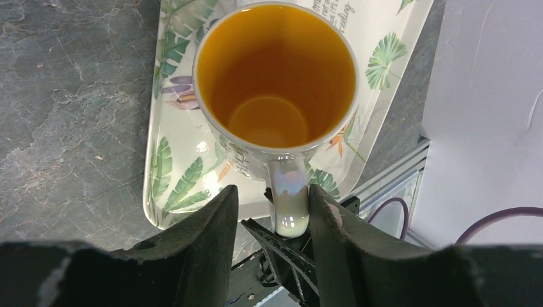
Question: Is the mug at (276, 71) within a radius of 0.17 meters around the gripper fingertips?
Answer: yep

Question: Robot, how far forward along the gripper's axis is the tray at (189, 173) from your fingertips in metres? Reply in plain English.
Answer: 0.076 meters from the fingertips.

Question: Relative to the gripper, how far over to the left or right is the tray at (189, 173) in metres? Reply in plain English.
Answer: It comes to 0.081 meters left.

